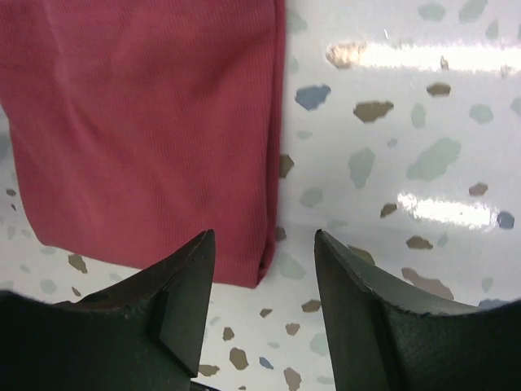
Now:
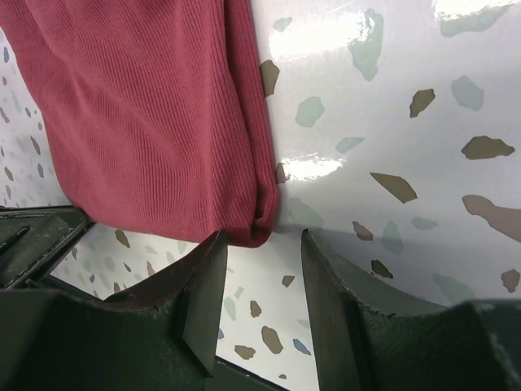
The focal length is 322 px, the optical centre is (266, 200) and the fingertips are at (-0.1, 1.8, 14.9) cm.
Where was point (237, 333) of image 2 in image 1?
[204, 354]
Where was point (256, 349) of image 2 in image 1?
[221, 366]
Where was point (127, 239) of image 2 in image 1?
[85, 265]
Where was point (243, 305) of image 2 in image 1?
[217, 331]
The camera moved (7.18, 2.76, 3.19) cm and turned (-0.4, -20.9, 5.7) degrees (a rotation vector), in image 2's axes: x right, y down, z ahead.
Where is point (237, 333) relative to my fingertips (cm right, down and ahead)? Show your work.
Match in image 1: (204, 354)
Lens distortion: small
With the camera's turn undone = (204, 354) rotated by (0.4, 20.9, -5.7) degrees = (338, 352)
Shift in x = 338 - 237 = 101 px
Pixels from centre = 338 - 266 = 72 px
Depth = (focal length × move right - pixels from centre × move ahead) / shift = (322 × 7.18 - 72 × 3.19) / 101 = (2311.96 - 229.68) / 101 = 2082.28 / 101 = 20.6 cm
Right of the camera = (x - centre x) × depth / focal length = (237 - 266) × 20.6 / 322 = -1.9 cm
Down from the camera = (y - centre y) × depth / focal length = (333 - 200) × 20.6 / 322 = 8.5 cm
From the fingertips = (right, down, depth) - fingertips = (-1.9, 8.5, 20.6) - (-0.1, 1.8, 14.9) = (-1.8, 6.7, 5.7) cm
If I closed now, would that point be between the fingertips? no
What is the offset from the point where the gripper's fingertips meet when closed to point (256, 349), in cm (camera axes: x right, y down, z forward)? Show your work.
Match in image 1: (221, 366)
Lens distortion: small
With the camera's turn undone = (221, 366) rotated by (0.4, 20.9, -5.7) degrees = (357, 365)
Shift in x = 357 - 256 = 101 px
Pixels from centre = 357 - 266 = 91 px
Depth = (focal length × move right - pixels from centre × move ahead) / shift = (322 × 7.18 - 91 × 3.19) / 101 = (2311.96 - 290.29) / 101 = 2021.67 / 101 = 20.0 cm
Right of the camera = (x - centre x) × depth / focal length = (256 - 266) × 20.0 / 322 = -0.6 cm
Down from the camera = (y - centre y) × depth / focal length = (349 - 200) × 20.0 / 322 = 9.3 cm
From the fingertips = (right, down, depth) - fingertips = (-0.6, 9.3, 20.0) - (-0.1, 1.8, 14.9) = (-0.5, 7.5, 5.1) cm
If I closed now, would that point be between the fingertips? no
